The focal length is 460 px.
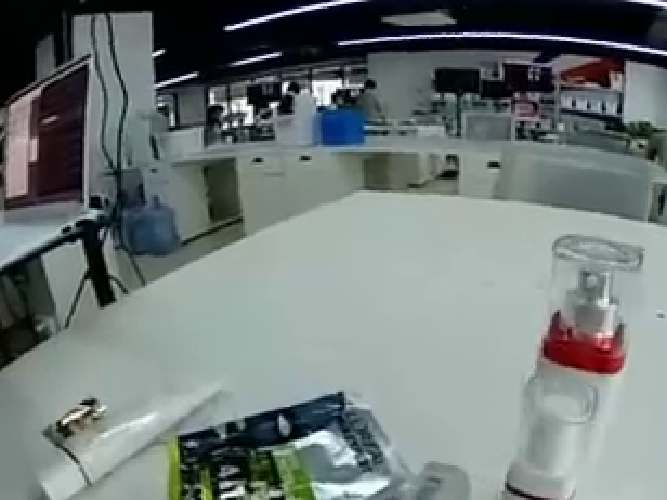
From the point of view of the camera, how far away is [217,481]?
0.266 m

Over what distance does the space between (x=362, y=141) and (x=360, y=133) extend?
0.206 feet

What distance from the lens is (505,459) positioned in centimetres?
26.2

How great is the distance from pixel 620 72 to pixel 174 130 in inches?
200.58

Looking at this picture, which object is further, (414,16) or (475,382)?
(414,16)

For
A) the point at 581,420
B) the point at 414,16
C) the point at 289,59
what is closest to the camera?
the point at 581,420

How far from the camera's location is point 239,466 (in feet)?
0.910

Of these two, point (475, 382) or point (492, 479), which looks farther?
point (475, 382)

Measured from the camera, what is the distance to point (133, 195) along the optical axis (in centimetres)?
377.4

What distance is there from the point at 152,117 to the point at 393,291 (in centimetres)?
382.3

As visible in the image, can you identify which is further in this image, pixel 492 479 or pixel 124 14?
pixel 124 14

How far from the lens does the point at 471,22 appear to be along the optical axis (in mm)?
5253

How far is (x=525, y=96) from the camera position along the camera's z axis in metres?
4.574

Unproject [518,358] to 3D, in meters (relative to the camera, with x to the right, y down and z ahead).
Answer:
(0.169, 0.095, 0.383)

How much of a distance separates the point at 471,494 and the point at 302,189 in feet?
9.100

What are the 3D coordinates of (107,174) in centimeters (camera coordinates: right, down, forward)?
(-212.1, -80.7, 390.0)

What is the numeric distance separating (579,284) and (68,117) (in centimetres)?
69.1

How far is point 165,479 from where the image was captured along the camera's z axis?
274 mm

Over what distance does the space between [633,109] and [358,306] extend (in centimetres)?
580.6

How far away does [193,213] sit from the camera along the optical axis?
12.520ft

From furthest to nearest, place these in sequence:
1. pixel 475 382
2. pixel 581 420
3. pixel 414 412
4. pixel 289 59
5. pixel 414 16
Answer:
pixel 289 59
pixel 414 16
pixel 475 382
pixel 414 412
pixel 581 420

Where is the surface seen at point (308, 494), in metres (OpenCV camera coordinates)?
(-0.018, 0.147, 0.248)

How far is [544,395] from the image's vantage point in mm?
147
